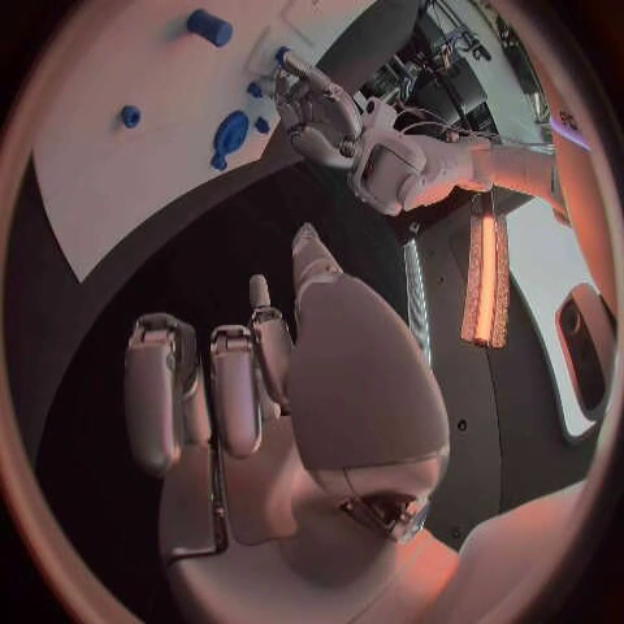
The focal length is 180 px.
Operator: Estimate, in the real 3D scene, the distance from the surface at x=419, y=258 to the surface at x=176, y=221.
Robot: Around 2562 millimeters.
Operator: How far into the scene is the surface at x=222, y=146, counting from the camera?
Robot: I'd say 195 millimeters.
Operator: Determine whether the surface at x=408, y=217 is located at a distance greater than 1000 millimeters from the camera. Reply YES or NO.
Robot: YES
Operator: Which lies at a shorter distance from the camera: the surface at x=232, y=181 or the surface at x=419, y=258?
Robot: The surface at x=232, y=181 is nearer the lens.
Operator: How far off is the surface at x=211, y=142 from the surface at x=232, y=181?
Robot: 168 millimeters or so.
Operator: nearer the camera? the surface at x=211, y=142 or the surface at x=267, y=125
Robot: The surface at x=211, y=142 is closer to the camera.
